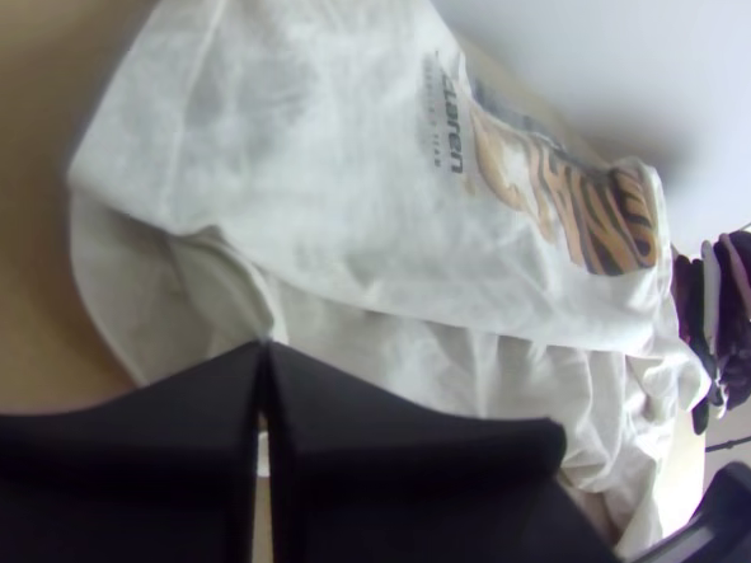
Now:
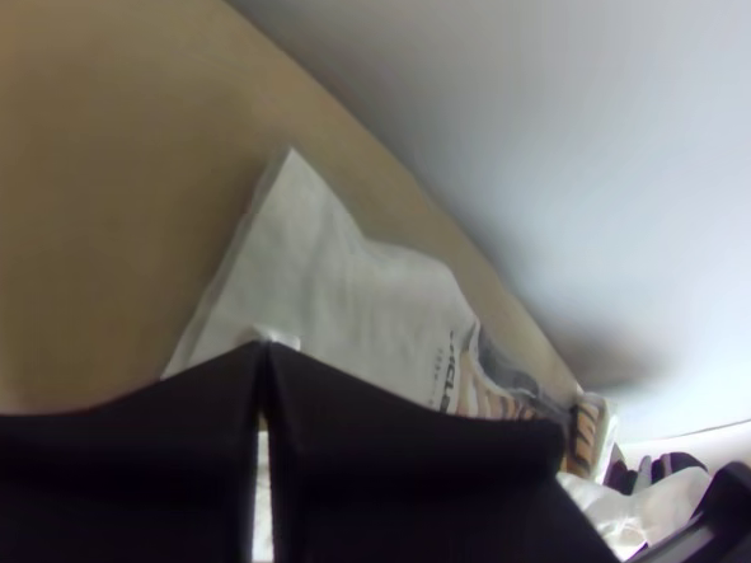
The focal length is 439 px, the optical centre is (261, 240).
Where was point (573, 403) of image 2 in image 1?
[607, 169]
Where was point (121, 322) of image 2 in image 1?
[44, 59]
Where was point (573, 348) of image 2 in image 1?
[590, 146]
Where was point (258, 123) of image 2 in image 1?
out of view
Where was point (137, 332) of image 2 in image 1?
[62, 64]
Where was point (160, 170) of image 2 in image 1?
out of view
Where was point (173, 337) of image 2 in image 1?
[101, 63]
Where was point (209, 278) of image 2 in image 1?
[130, 19]
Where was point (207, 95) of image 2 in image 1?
out of view
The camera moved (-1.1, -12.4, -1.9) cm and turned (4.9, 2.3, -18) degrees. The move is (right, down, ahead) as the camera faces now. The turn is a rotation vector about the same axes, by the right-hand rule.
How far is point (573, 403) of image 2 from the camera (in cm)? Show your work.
Match in image 1: (607, 169)
Lens distortion: too large to triangulate
Estimated depth ≈ 40.9 cm
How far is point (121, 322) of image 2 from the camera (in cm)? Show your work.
Match in image 1: (44, 59)
Lens distortion: too large to triangulate
Estimated depth ≈ 18.0 cm
